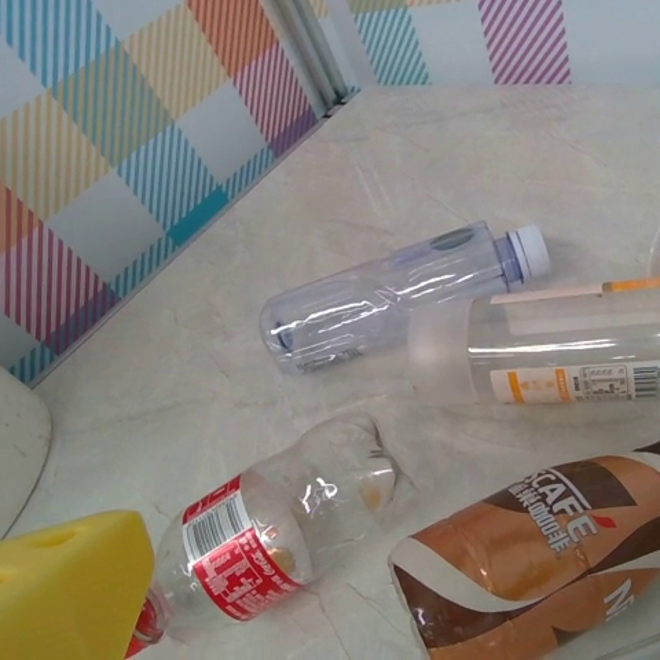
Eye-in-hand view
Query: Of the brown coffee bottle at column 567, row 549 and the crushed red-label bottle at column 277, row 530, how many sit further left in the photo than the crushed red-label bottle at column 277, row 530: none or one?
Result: None.
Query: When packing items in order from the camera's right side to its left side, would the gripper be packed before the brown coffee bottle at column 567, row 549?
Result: No.
